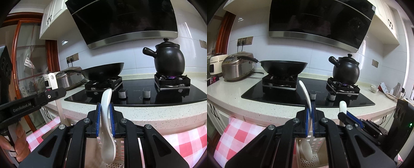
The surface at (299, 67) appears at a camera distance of 16.9 in.
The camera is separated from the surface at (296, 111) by 11.2 in.
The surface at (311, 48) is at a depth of 29.0 in.
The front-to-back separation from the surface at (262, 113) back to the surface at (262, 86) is 7.4 in.
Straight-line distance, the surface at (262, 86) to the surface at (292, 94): 8.0 in.
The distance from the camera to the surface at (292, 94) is 15.6 in.
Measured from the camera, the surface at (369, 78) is 37.7 in away.
